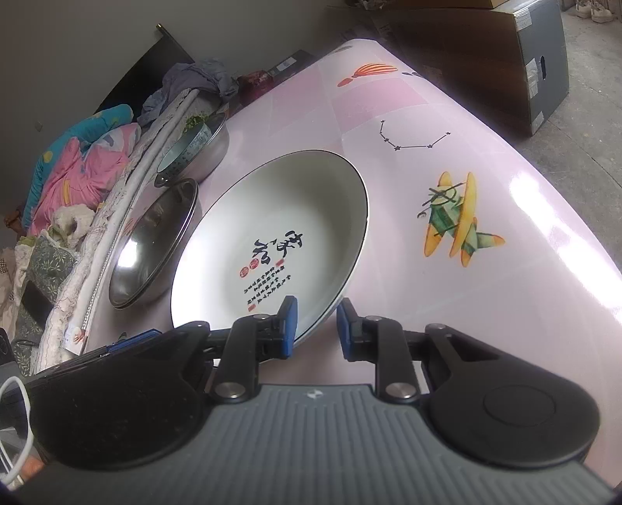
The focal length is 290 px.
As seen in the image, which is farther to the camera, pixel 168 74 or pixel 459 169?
pixel 168 74

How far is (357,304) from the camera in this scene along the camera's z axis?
17.0cm

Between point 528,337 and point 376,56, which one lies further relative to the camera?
point 376,56

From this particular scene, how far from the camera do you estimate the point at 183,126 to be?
1198 mm

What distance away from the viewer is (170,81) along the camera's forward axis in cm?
139.8

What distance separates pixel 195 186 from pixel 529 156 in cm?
85.6

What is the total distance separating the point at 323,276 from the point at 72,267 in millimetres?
716

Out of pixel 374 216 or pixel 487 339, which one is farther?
pixel 374 216

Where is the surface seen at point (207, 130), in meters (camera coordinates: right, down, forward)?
(-0.173, -0.172, 0.424)

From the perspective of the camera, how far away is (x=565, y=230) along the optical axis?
12.5 cm

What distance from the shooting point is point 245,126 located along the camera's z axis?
0.470 metres

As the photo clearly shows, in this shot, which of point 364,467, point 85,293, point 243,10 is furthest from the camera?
point 243,10

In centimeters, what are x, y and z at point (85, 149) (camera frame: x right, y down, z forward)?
(-108.9, -41.7, 101.0)

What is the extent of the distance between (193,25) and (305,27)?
721 mm

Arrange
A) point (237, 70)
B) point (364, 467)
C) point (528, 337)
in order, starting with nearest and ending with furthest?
point (364, 467) → point (528, 337) → point (237, 70)

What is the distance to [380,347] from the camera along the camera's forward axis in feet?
0.251

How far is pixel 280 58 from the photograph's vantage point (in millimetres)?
1625

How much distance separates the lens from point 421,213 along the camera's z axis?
0.594ft

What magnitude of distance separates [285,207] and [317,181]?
0.034 metres

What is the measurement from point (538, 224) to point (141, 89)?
2.178 m

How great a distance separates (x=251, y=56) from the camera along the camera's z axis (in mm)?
1587

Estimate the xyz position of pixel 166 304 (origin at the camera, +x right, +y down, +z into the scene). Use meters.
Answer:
(-0.166, 0.075, 0.289)

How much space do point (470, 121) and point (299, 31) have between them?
5.799ft
